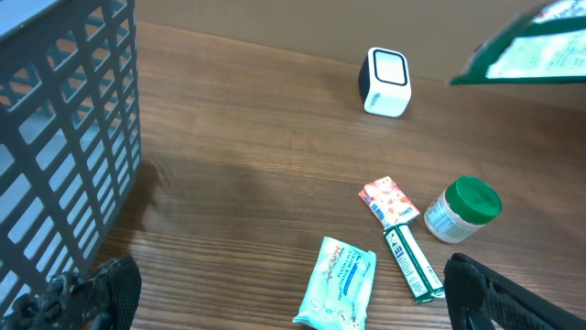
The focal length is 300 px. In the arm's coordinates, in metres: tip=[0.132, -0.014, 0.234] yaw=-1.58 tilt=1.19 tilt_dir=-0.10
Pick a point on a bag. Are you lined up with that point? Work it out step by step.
Bag: at (332, 310)
Where the gripper would land, going straight down: below the picture
Offset right in the picture ~ 0.093 m
Offset up in the picture ~ 0.054 m
Picture right, in the arm's axes = (cos(yaw), sin(yaw)) = (cos(-1.58), sin(-1.58)) = (-0.009, -1.000)
Picture up, in the arm's axes = (-sin(yaw), cos(yaw)) = (1.000, -0.009)
Move = offset right * picture right + offset up * picture up = 0.093 * (-0.009, -1.000) + 0.054 * (1.000, -0.009) = (0.053, -0.093) m
New position = tip + move = (0.132, -0.014) + (0.053, -0.093) = (0.185, -0.107) m
Length of the move = sqrt(0.053**2 + (-0.093)**2) = 0.107 m
Lined up (within 0.02 m)? 0.107 >= 0.02, so no
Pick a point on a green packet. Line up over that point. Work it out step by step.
Green packet: at (424, 282)
Where the gripper would land, going straight down: below the picture
Offset right in the picture ~ 0.212 m
Offset up in the picture ~ 0.093 m
Picture right, in the arm's axes = (cos(yaw), sin(yaw)) = (cos(-1.58), sin(-1.58)) = (-0.009, -1.000)
Picture up, in the arm's axes = (-sin(yaw), cos(yaw)) = (1.000, -0.009)
Move = offset right * picture right + offset up * picture up = 0.212 * (-0.009, -1.000) + 0.093 * (1.000, -0.009) = (0.091, -0.213) m
New position = tip + move = (0.132, -0.014) + (0.091, -0.213) = (0.223, -0.227) m
Length of the move = sqrt(0.091**2 + (-0.213)**2) = 0.232 m
Lined up before the move (within 0.02 m)? 0.232 >= 0.02, so no
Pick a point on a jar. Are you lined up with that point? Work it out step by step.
Jar: at (467, 206)
Where the gripper would land, going straight down: below the picture
Offset right in the picture ~ 0.263 m
Offset up in the picture ~ 0.172 m
Picture right, in the arm's axes = (cos(yaw), sin(yaw)) = (cos(-1.58), sin(-1.58)) = (-0.009, -1.000)
Picture up, in the arm's axes = (-sin(yaw), cos(yaw)) = (1.000, -0.009)
Move = offset right * picture right + offset up * picture up = 0.263 * (-0.009, -1.000) + 0.172 * (1.000, -0.009) = (0.170, -0.265) m
New position = tip + move = (0.132, -0.014) + (0.170, -0.265) = (0.302, -0.279) m
Length of the move = sqrt(0.170**2 + (-0.265)**2) = 0.315 m
Lined up (within 0.02 m)? 0.315 >= 0.02, so no
